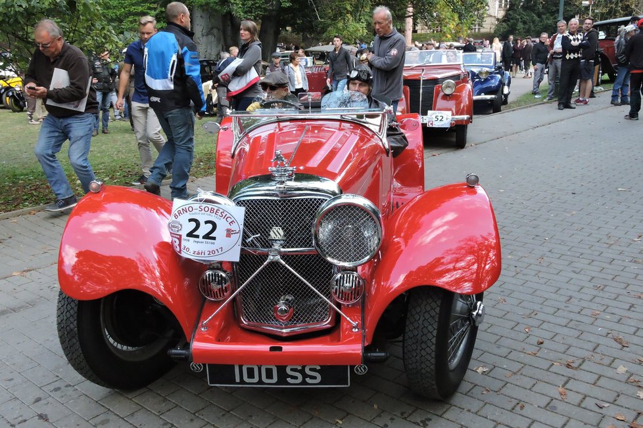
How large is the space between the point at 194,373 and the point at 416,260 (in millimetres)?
1579

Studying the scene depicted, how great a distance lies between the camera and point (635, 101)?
40.8 ft

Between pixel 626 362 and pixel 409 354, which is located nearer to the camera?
pixel 409 354

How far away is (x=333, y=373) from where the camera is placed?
9.42 ft

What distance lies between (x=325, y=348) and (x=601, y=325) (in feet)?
7.44

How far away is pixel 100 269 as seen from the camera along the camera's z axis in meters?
2.98

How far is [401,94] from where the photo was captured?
313 inches

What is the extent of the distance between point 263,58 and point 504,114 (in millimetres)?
12952

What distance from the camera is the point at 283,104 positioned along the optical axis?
15.0 ft

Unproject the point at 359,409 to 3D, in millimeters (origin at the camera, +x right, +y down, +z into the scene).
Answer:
(211, 1071, 3160)

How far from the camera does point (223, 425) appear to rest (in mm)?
3035

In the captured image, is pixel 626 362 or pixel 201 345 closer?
pixel 201 345

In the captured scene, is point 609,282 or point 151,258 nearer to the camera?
point 151,258

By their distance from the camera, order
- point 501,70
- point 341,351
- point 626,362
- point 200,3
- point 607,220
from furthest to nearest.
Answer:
point 200,3, point 501,70, point 607,220, point 626,362, point 341,351

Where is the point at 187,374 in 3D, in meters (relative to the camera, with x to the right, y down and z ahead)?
(-0.82, 0.99, 3.54)

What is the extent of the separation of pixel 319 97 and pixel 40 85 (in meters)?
3.46

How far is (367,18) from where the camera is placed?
2659 cm

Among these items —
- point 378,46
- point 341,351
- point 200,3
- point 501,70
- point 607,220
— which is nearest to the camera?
point 341,351

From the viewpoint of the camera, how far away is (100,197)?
11.0 feet

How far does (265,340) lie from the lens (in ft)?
10.0

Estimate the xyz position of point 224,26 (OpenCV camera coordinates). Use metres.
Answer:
(-4.14, -8.02, 24.67)

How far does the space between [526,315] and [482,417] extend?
135cm

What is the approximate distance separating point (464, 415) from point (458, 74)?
8.82m
